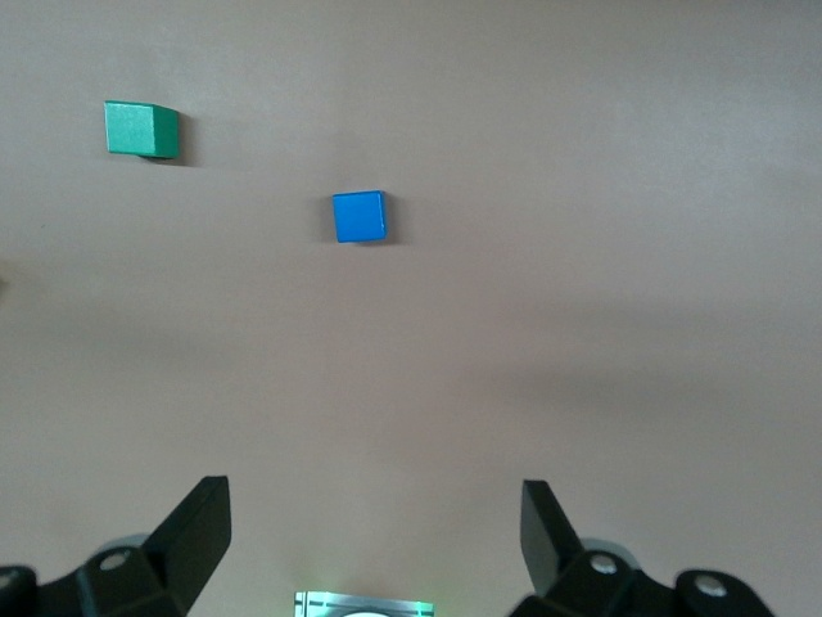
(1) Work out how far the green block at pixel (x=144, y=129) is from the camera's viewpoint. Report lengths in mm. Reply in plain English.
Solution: Roughly 486mm.
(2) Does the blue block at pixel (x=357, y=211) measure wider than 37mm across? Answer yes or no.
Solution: Yes.
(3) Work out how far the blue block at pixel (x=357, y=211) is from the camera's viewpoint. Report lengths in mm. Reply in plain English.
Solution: About 503mm.
